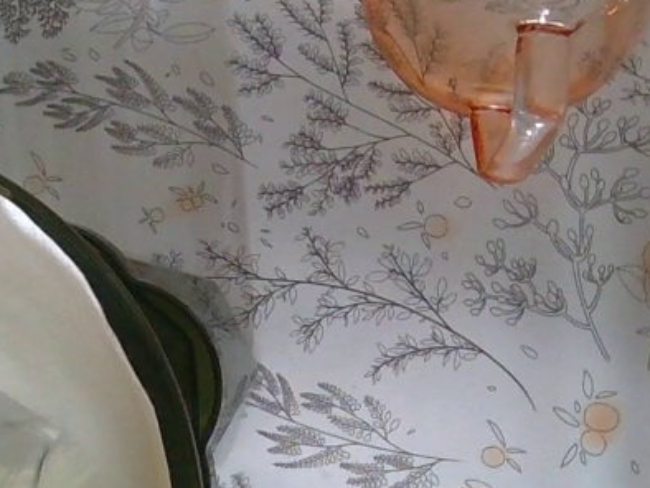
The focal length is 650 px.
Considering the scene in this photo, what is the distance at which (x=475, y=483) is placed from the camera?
9.66 inches

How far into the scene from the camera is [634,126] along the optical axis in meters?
0.26

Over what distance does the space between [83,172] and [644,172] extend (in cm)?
21.7

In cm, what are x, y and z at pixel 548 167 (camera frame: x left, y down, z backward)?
(-8.5, -2.9, -25.8)

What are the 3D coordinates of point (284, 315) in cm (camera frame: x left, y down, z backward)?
(1.6, 2.8, -24.9)

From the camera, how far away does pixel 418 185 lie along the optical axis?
0.26 metres

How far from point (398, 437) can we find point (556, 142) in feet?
0.42

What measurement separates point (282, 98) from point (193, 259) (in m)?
0.07

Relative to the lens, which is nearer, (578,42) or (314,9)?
(578,42)

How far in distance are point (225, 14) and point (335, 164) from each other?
0.07 m

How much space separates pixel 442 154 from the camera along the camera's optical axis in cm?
25.7

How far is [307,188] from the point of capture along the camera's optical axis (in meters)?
0.25

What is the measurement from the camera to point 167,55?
25.7 cm

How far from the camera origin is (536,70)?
0.613 ft

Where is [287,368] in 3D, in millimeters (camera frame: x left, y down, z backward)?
(15, 48, -247)

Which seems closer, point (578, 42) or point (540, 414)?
point (578, 42)

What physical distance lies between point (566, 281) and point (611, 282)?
16 mm

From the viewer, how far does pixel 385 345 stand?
24.9cm

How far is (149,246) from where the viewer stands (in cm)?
25.0

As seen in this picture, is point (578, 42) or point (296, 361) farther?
point (296, 361)

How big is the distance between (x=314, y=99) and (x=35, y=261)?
0.19 meters
